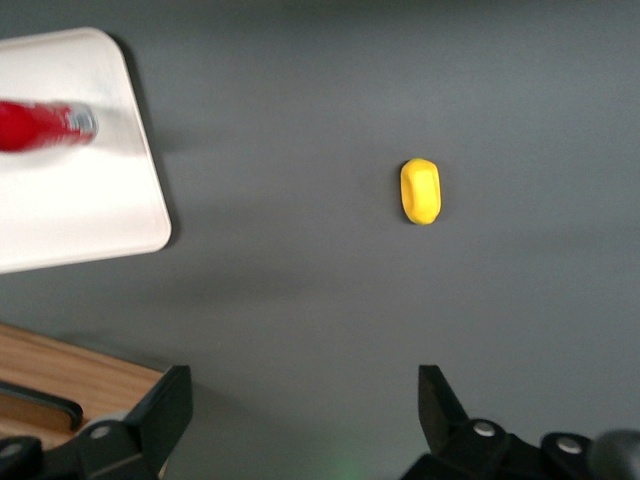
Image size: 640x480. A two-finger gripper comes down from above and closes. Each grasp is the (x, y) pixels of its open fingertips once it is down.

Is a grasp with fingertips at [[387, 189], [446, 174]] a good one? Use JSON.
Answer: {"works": true}

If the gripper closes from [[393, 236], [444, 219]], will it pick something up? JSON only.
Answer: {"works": false, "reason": "slips"}

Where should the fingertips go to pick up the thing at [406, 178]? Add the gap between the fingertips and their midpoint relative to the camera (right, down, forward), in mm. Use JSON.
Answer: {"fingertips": [[393, 193], [442, 186]], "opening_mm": 62, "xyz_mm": [116, -63, 482]}

